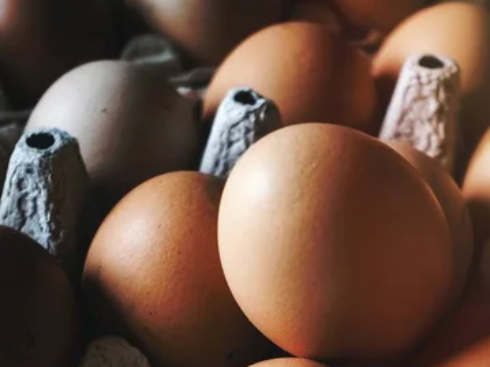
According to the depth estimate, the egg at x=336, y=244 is 286 millimetres from the camera.
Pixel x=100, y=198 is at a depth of 358 millimetres.
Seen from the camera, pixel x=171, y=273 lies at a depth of 315 millimetres.
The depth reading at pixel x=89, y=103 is 356 millimetres.
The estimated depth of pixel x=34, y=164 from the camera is 332 millimetres.
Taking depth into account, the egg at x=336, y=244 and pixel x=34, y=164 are 83 millimetres apart.
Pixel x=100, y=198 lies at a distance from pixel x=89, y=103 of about 23 millimetres.
